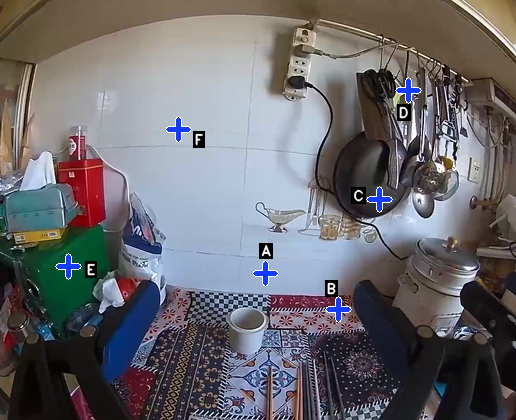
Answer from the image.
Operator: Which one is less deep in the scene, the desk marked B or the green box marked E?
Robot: The green box.
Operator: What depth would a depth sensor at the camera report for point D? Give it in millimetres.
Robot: ~505 mm.
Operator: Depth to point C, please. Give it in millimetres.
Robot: ~536 mm.
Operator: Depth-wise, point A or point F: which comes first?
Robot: Point F.
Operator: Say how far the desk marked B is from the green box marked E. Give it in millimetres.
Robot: ~782 mm.
